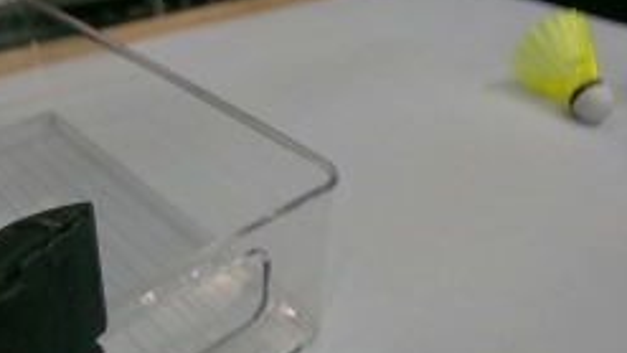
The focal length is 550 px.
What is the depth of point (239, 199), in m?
0.24
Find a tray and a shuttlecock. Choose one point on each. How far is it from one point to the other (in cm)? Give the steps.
Tray: at (6, 130), depth ≈ 33.8 cm
Shuttlecock: at (557, 67), depth ≈ 40.4 cm
Gap in the image plane ≈ 37.2 cm
Depth gap = 40.4 − 33.8 = 6.6 cm
Total distance = √(gap in the image plane² + depth gap²) = √(37.2² + 6.6²) = 37.8 cm
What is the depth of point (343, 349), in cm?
22.4
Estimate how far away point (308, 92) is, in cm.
40.8
